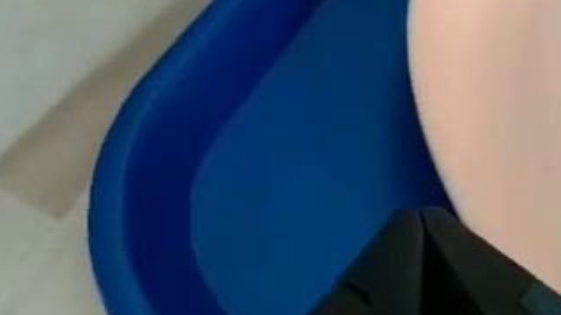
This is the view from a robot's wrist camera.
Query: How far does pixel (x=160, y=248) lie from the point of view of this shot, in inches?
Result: 6.4
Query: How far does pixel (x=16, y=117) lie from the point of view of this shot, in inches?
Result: 7.4
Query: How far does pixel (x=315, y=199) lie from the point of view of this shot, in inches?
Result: 6.6
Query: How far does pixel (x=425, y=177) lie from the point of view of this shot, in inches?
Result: 6.6
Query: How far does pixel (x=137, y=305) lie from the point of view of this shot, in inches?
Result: 5.7
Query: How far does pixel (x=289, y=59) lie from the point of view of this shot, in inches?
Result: 7.5
